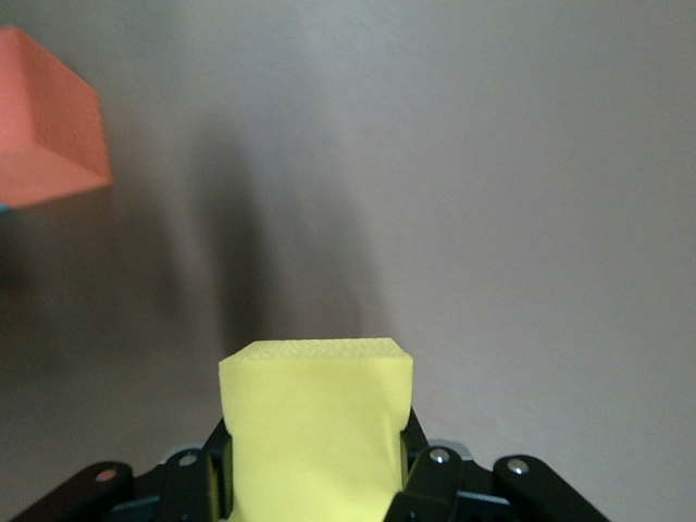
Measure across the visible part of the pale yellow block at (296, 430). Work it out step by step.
Physical size ≈ 5.4 cm
Edges: (227, 430), (401, 430)
Apparent size = 401 − 227 = 174 px
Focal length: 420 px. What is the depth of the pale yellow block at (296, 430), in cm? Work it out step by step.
Distance from the camera = focal length × physical size / apparent size = 420 × 5.4 / 174 = 13.0 cm
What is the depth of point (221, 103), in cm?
25.1
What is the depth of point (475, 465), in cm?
11.6
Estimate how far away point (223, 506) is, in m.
0.124
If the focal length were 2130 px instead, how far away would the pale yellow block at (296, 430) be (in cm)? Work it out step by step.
Distance from the camera = focal length × physical size / apparent size = 2130 × 5.4 / 174 = 66.1 cm
